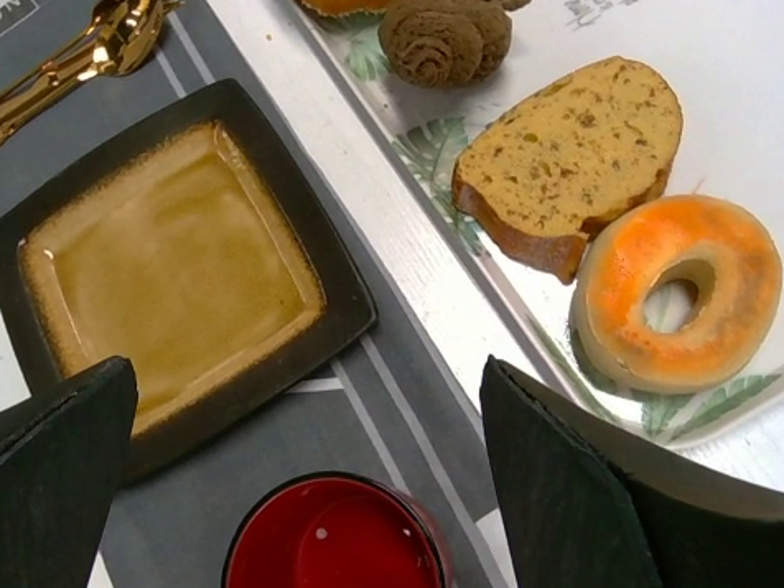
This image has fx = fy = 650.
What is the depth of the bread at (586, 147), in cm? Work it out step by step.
True span ~ 12.0 cm
Endpoints: (492, 241), (659, 75)
Span in the image = sqrt((659 - 492)**2 + (241 - 75)**2) = 235 px
Distance from the camera = focal length * true span / span in the image = 650 * 12.0 / 235 = 33.2 cm
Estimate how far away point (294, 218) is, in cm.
36.6
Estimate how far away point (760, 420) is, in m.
0.302
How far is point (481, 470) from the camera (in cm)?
31.6
